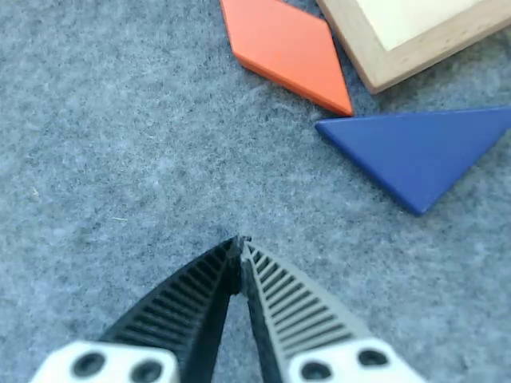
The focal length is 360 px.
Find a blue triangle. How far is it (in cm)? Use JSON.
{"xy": [423, 152], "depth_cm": 12.0}
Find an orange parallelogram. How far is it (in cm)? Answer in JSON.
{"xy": [283, 48], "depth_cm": 13.0}
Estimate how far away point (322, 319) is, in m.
0.086
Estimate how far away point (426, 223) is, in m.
0.126
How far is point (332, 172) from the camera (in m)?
0.133
